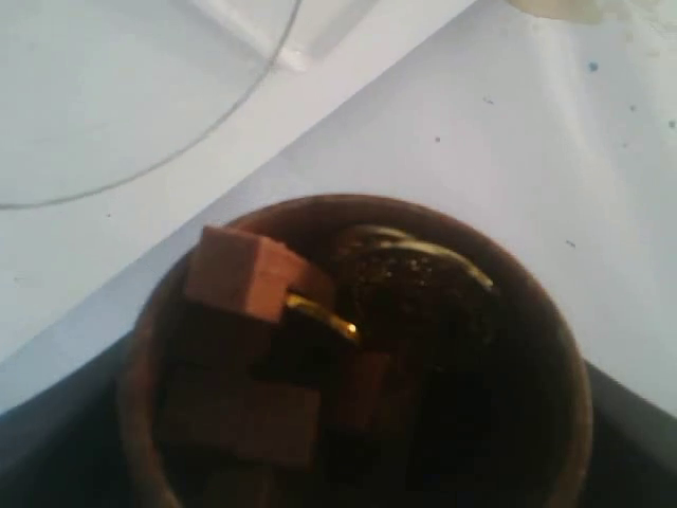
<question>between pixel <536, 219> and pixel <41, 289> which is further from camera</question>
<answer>Pixel <536, 219>.</answer>
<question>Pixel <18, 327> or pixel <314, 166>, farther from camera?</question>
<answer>Pixel <314, 166>.</answer>
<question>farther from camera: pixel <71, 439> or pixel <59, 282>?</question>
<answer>Pixel <59, 282>.</answer>
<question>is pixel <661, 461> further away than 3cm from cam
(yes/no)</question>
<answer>Yes.</answer>
